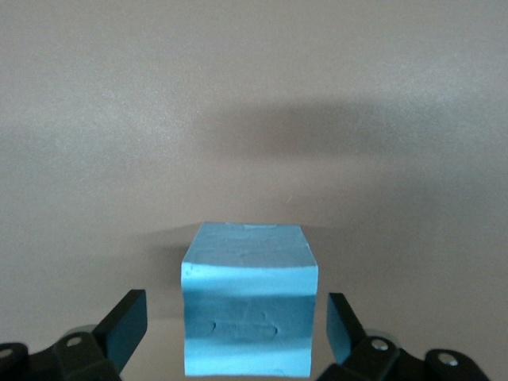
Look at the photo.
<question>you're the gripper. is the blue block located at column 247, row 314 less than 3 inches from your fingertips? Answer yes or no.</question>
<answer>Yes.</answer>
